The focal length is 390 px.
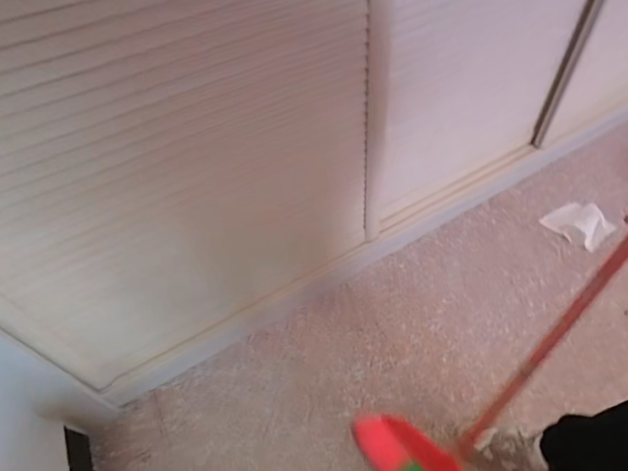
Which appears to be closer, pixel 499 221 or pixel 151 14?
pixel 151 14

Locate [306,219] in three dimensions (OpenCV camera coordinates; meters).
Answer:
(-0.020, -0.042, 0.994)

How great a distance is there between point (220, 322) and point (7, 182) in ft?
1.933

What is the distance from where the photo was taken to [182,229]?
2.578 ft

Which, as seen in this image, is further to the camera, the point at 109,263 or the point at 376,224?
the point at 376,224

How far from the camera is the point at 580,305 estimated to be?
23.16 inches

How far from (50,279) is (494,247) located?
3.841 feet

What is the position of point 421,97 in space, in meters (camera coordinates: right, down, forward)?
(0.279, -0.358, 1.001)

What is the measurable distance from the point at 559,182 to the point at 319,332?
1017 millimetres

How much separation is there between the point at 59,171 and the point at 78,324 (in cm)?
34.4

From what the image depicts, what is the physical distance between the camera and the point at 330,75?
2.284 feet

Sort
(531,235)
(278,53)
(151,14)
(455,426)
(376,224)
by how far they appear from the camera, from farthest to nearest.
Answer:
(531,235), (376,224), (455,426), (278,53), (151,14)

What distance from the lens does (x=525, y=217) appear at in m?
1.293

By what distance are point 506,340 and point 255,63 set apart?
911 mm

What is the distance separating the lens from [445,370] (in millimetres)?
988

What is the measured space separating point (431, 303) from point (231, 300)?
562mm

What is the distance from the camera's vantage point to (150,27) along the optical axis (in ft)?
1.673

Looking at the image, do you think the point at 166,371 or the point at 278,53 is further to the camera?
the point at 166,371

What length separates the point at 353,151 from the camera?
35.18 inches

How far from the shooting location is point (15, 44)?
458 mm

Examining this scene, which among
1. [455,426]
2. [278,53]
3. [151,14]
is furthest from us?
[455,426]

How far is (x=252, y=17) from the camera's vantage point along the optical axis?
550mm

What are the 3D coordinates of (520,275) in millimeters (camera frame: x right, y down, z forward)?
(623, 122, 1165)
